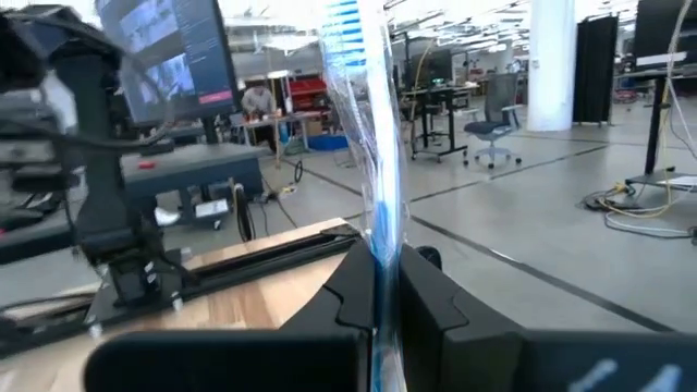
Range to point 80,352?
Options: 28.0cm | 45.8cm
45.8cm
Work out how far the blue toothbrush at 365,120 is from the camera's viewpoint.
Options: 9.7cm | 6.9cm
9.7cm
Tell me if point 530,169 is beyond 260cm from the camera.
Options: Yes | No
Yes
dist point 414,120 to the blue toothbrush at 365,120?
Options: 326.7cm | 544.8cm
544.8cm
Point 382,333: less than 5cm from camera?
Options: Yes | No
No
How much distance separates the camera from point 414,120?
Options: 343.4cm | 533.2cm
533.2cm
